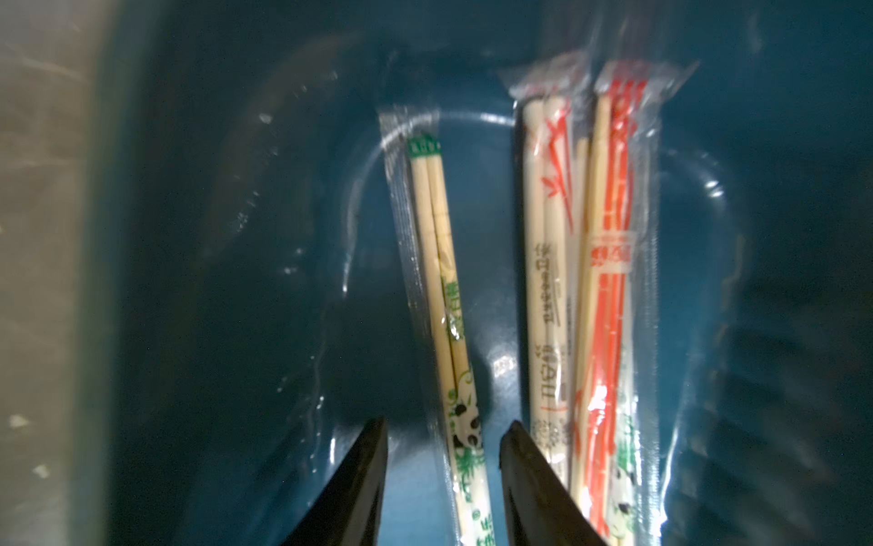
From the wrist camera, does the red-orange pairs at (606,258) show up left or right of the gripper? Right.
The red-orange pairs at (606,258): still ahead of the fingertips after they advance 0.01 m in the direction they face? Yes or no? Yes.
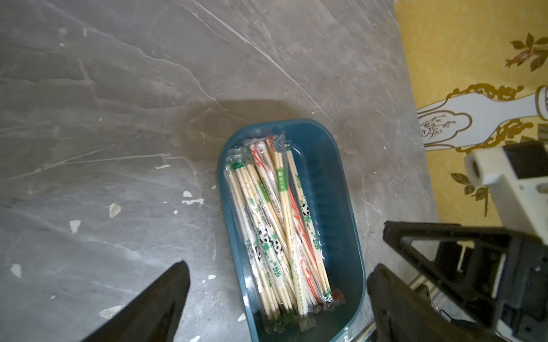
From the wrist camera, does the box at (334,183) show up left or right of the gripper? Right.
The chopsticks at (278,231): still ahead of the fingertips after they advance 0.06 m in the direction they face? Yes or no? Yes.
